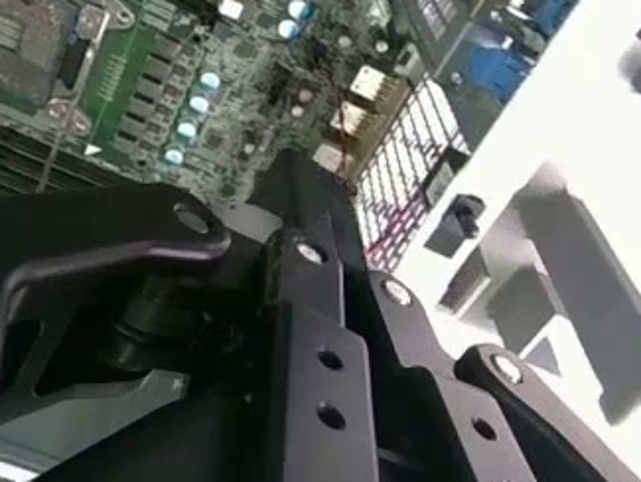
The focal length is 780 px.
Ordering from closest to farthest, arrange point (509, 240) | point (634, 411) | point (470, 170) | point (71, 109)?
point (470, 170) → point (634, 411) → point (71, 109) → point (509, 240)

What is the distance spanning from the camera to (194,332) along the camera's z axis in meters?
0.112

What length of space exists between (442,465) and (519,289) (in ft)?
1.122

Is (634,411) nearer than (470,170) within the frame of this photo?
No

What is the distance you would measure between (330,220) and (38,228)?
0.066 m

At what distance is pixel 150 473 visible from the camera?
7.6 centimetres

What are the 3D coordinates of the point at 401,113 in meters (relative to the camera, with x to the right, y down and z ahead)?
(0.032, -0.051, 0.317)

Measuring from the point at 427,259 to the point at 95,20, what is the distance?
19.2 centimetres

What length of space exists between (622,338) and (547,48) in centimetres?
16.2

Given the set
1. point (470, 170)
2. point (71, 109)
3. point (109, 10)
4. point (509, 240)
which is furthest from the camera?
point (509, 240)

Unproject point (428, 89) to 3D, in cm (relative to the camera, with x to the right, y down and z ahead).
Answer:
(4.0, -5.7, 29.9)

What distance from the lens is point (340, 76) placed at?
34.9 cm

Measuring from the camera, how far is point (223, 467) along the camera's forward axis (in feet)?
0.270

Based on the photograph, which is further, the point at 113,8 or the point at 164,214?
the point at 113,8

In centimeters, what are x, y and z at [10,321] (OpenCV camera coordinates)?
(-3.5, 0.9, 8.6)

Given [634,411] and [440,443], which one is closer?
[440,443]

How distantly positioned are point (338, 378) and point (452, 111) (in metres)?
0.184

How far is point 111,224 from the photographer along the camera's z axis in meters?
0.102

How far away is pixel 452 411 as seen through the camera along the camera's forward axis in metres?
0.097

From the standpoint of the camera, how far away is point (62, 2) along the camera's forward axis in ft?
1.061

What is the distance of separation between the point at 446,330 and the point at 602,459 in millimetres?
338

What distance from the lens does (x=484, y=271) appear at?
38.2 cm

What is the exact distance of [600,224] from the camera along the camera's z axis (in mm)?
409
